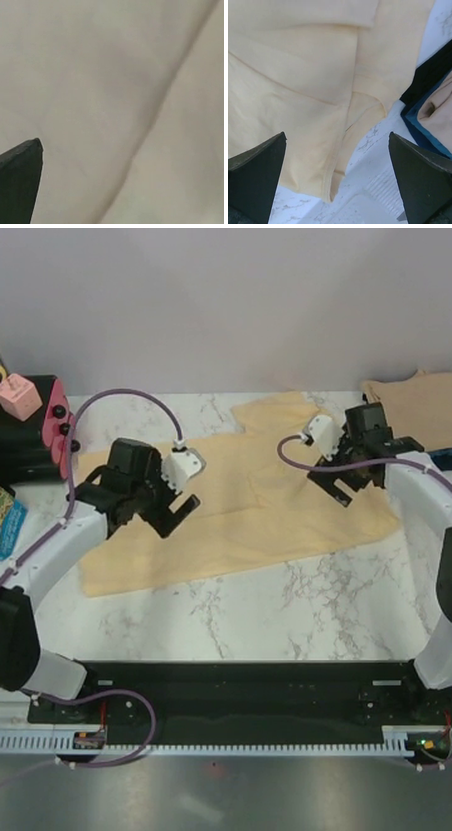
Please tell me the depth of point <184, 212> as seen from the camera. (Unit: m) Just the number. -> 0.275
What's the straight distance from the cream t-shirt at <151, 46> over to point <16, 7> (m)? Just the number. -> 0.119
Figure out whether point <52, 217> or the cream t-shirt at <151, 46> is nearer the camera. -> cream t-shirt at <151, 46>
